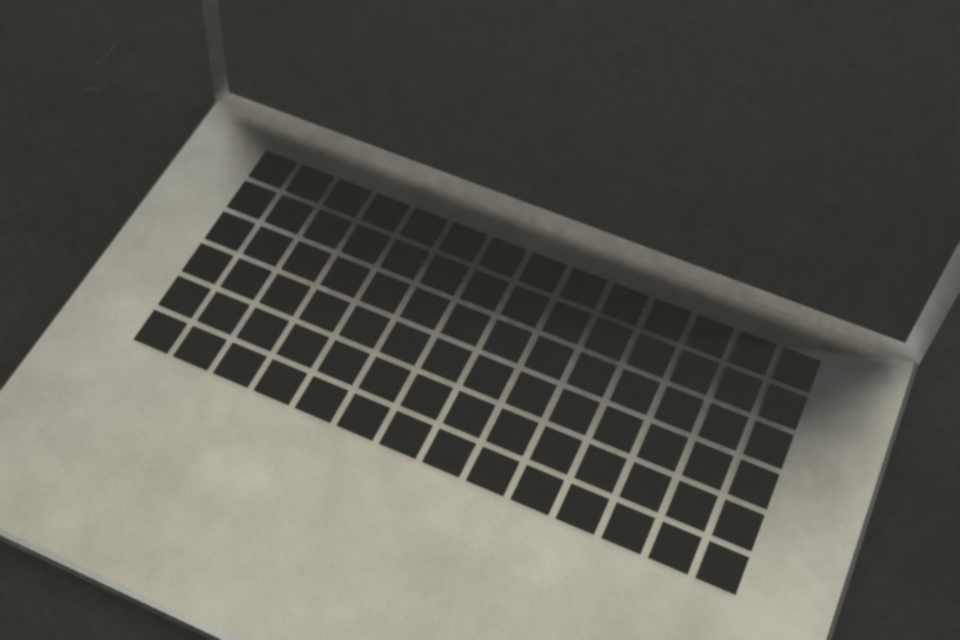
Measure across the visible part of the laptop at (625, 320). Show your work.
Real span ≈ 36.6 cm
Opposite edges: (51, 320), (943, 320)
Apparent span = 943 − 51 = 892 px
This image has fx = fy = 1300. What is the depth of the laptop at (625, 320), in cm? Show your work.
Distance = focal length × real span ÷ apparent span = 1300 × 36.6 ÷ 892 = 53.3 cm
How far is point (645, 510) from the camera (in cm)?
50.2
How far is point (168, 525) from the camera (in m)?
0.50
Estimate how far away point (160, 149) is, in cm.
60.9
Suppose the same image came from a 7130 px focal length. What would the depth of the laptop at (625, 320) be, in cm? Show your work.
Distance = focal length × real span ÷ apparent span = 7130 × 36.6 ÷ 892 = 292.6 cm
